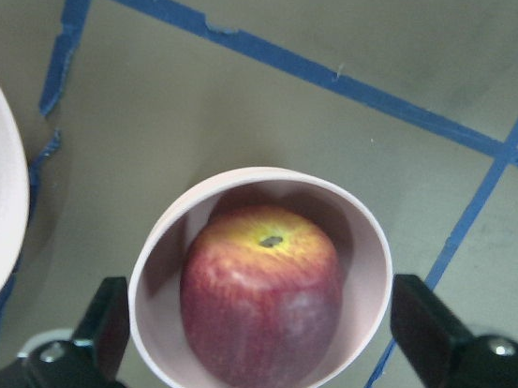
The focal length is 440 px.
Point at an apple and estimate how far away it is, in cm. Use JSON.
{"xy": [261, 279], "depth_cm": 17.8}
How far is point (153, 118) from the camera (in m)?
0.213
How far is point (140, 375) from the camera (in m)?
0.265
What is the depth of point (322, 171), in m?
0.237
